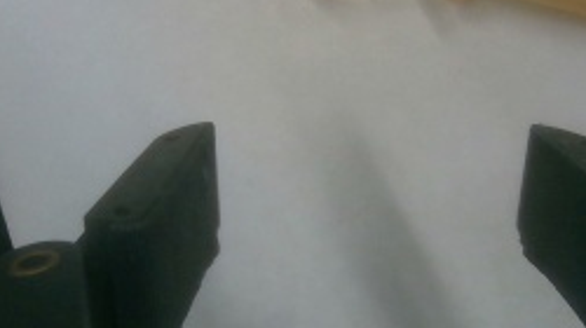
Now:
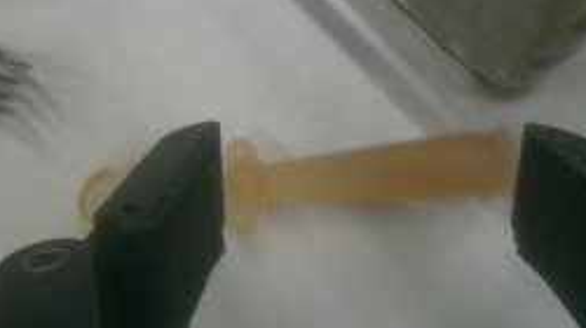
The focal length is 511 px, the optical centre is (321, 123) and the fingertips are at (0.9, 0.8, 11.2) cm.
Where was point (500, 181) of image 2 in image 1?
out of view
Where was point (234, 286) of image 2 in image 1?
[423, 54]
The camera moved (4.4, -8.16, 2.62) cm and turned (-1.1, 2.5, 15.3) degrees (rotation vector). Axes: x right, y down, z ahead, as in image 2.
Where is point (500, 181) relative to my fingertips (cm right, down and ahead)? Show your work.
In image 1: out of view, so can't triangulate
Depth ~ 14.1 cm
Right of the camera = (x - centre x) * depth / focal length = (500 - 321) * 14.1 / 511 = 4.9 cm
Down from the camera = (y - centre y) * depth / focal length = (181 - 123) * 14.1 / 511 = 1.6 cm
Offset = (right, down, depth) - fingertips = (4.9, 1.6, 14.1) - (0.9, 0.8, 11.2) = (4.0, 0.8, 2.9) cm
Would closing now pinch that exact spot? no
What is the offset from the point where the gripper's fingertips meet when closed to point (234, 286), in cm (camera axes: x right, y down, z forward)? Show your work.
In image 1: (423, 54)
Lens distortion: small
Without the rotation = (423, 54) rotated by (1.1, -2.5, -15.3) degrees = (378, 23)
Disparity in y = 23 - 286 = -263 px
Pixels from centre = 23 - 123 = -100 px
Depth = (focal length * move down - pixels from centre * move ahead) / disparity = (511 * (-8.16) - (-100) * 2.62) / (-263) = (-4169.76 - (-262)) / (-263) = -3907.76 / (-263) = 14.9 cm
Right of the camera = (x - centre x) * depth / focal length = (234 - 321) * 14.9 / 511 = -2.5 cm
Down from the camera = (y - centre y) * depth / focal length = (286 - 123) * 14.9 / 511 = 4.8 cm
Offset = (right, down, depth) - fingertips = (-2.5, 4.8, 14.9) - (0.9, 0.8, 11.2) = (-3.4, 4.0, 3.7) cm
Would closing now pinch that exact spot? no
